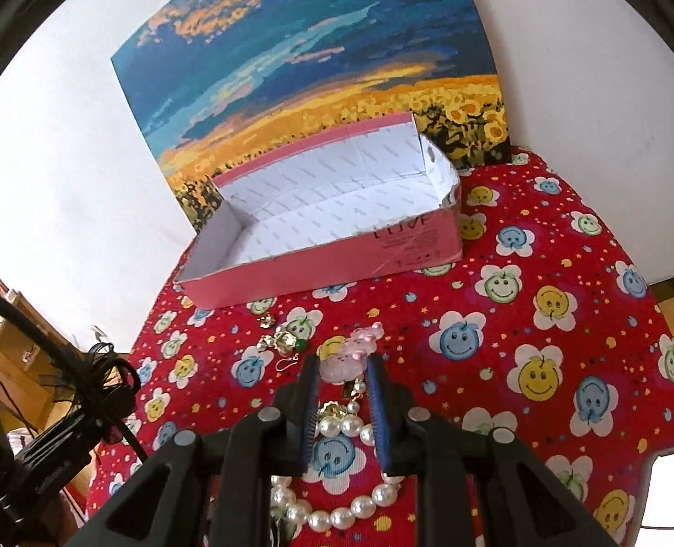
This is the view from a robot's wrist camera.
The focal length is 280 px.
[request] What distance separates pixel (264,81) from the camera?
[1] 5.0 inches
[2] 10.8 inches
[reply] 2
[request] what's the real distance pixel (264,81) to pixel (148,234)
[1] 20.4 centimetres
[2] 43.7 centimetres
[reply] 2
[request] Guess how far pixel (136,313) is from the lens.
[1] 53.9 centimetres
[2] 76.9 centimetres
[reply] 2
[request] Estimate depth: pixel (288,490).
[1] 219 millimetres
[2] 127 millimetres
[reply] 2
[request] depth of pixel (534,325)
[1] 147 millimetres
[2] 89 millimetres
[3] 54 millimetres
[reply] 1
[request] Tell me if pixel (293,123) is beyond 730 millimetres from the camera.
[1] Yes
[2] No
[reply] 2
